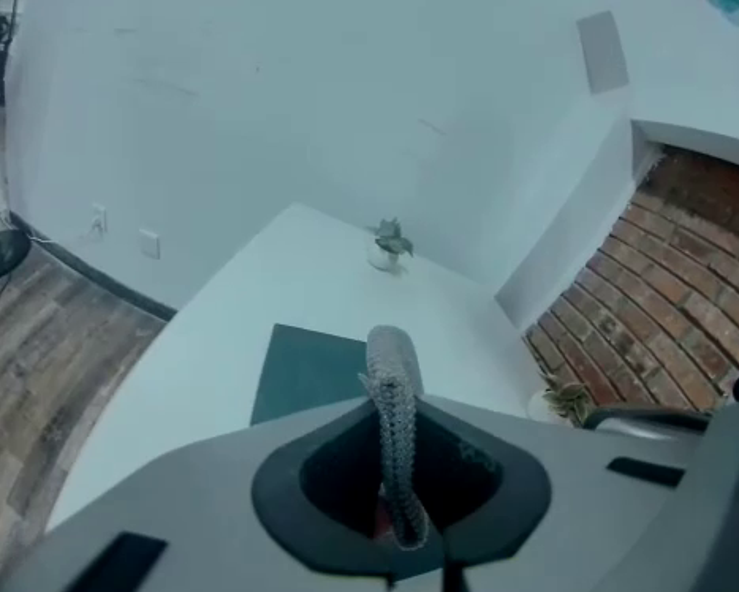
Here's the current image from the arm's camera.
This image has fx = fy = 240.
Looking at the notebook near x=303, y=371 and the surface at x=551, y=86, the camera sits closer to the notebook near x=303, y=371.
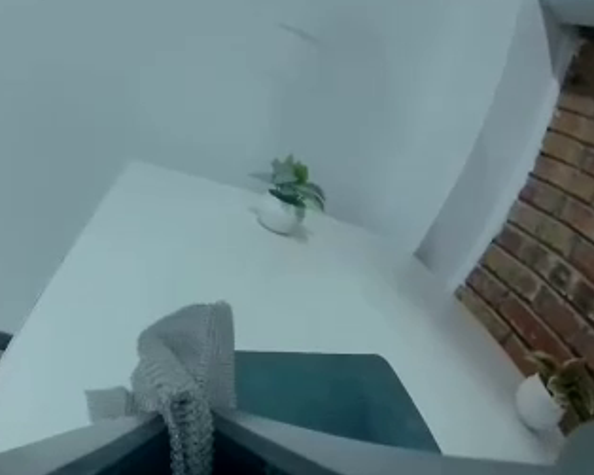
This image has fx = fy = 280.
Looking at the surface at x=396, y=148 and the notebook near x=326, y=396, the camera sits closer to the notebook near x=326, y=396.
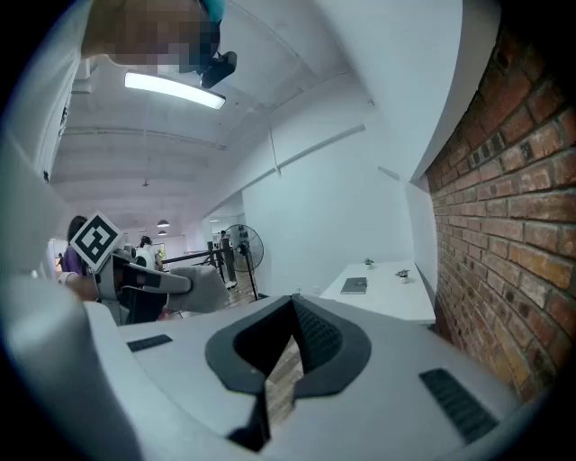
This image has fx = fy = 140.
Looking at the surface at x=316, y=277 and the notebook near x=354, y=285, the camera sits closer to the notebook near x=354, y=285.
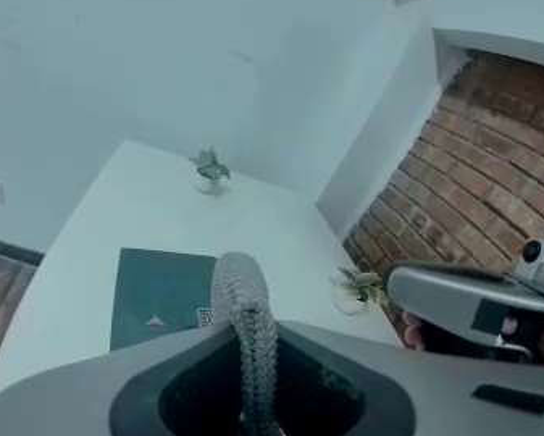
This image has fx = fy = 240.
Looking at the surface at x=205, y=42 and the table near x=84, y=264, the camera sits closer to the table near x=84, y=264.
